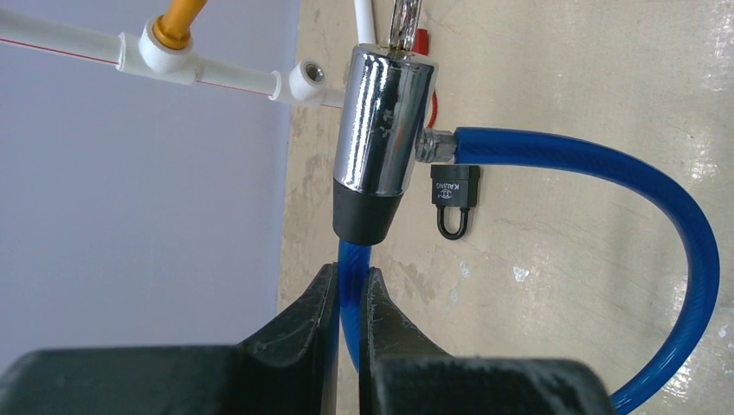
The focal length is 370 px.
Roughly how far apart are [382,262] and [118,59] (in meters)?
0.39

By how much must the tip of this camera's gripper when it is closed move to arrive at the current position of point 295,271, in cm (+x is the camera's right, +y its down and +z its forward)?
(-14.6, 9.8, 59.6)

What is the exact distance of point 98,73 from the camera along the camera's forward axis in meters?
0.58

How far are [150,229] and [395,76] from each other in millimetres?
696

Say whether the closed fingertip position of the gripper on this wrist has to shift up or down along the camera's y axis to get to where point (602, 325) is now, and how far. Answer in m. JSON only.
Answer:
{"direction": "down", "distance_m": 0.078}

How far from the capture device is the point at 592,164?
0.392ft

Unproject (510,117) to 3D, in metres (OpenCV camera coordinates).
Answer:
(0.147, -0.100, 0.396)

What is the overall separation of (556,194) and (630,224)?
2.67 inches

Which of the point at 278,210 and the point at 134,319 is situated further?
the point at 278,210

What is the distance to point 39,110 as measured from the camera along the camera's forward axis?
540 mm

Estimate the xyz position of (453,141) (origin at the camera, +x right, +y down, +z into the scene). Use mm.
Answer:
(24, -21, 111)

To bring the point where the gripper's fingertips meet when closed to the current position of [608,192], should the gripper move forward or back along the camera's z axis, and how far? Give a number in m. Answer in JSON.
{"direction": "forward", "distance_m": 0.177}

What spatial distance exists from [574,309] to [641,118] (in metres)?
0.18

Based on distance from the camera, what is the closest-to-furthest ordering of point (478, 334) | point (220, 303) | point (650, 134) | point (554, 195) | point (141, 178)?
point (650, 134) → point (554, 195) → point (478, 334) → point (141, 178) → point (220, 303)

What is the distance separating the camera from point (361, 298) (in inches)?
4.53

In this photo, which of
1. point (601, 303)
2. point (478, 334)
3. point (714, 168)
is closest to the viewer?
point (714, 168)

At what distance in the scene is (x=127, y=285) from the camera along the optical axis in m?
0.65

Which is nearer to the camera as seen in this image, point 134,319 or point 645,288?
point 645,288

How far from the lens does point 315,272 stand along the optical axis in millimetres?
687

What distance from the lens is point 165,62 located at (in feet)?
1.07

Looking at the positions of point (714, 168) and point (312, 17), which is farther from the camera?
point (312, 17)

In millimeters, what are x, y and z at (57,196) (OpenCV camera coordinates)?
(-486, -22, 567)

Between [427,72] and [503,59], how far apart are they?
0.36m

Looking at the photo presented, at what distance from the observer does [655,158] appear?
0.30 meters

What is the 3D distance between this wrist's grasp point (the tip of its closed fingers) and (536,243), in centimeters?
28.6

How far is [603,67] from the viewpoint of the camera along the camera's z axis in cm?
32.8

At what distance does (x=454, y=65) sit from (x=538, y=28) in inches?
4.07
